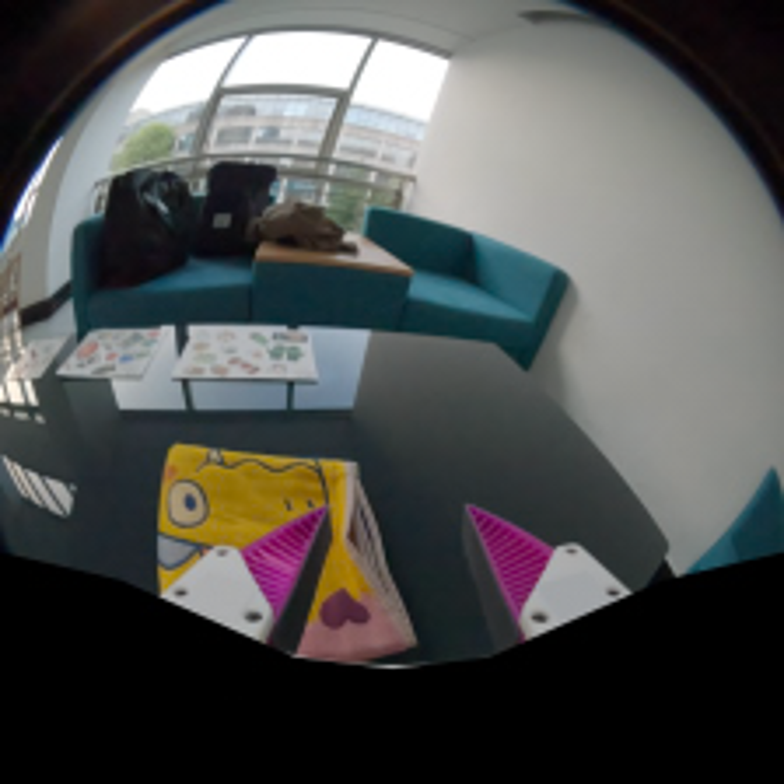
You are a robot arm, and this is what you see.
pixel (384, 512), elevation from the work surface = 0.00 m
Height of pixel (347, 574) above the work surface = 0.03 m
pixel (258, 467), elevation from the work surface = 0.03 m
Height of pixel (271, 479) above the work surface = 0.03 m
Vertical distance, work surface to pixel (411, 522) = 0.00 m
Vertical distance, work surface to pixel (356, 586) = 0.03 m
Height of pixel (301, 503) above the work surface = 0.02 m
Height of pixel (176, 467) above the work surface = 0.03 m
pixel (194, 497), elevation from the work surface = 0.03 m
